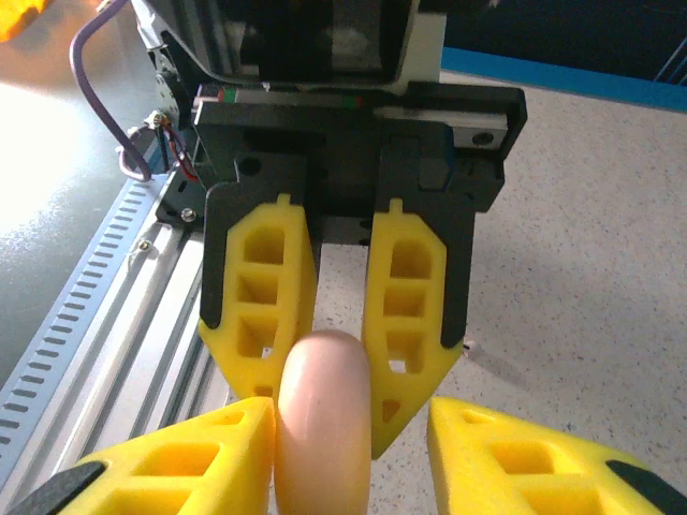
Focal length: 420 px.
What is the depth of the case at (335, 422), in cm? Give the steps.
Physical size: about 1.9 cm
Edges: (277, 422), (370, 422)
Apparent size = 370 - 277 = 93 px
Distance from the camera = focal length * physical size / apparent size = 420 * 1.9 / 93 = 8.6 cm
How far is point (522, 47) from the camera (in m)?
0.63
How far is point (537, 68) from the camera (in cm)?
63.1
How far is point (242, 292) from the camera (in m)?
0.11
